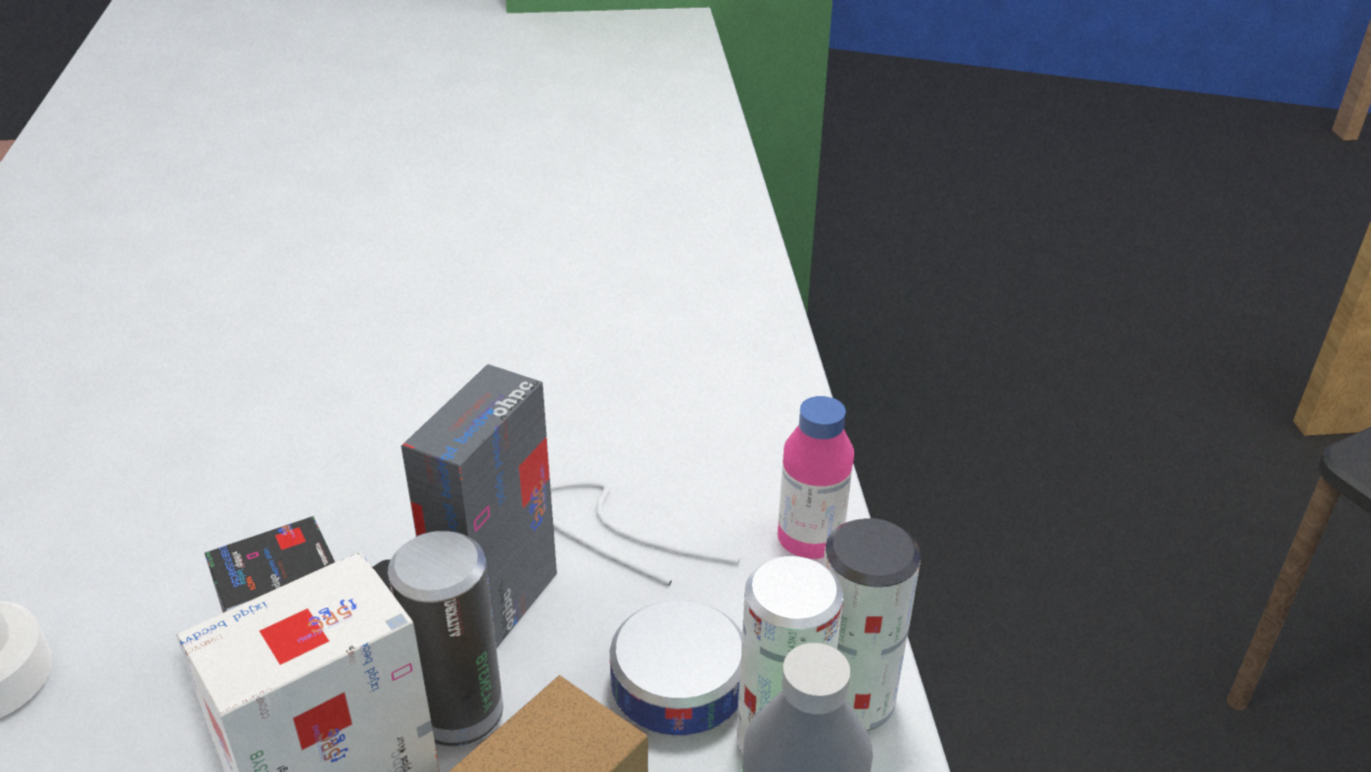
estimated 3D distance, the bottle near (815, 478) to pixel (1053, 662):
119 cm.
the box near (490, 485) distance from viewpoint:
75 cm.
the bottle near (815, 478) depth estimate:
84 cm.
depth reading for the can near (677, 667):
76 cm.
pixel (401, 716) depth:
66 cm.
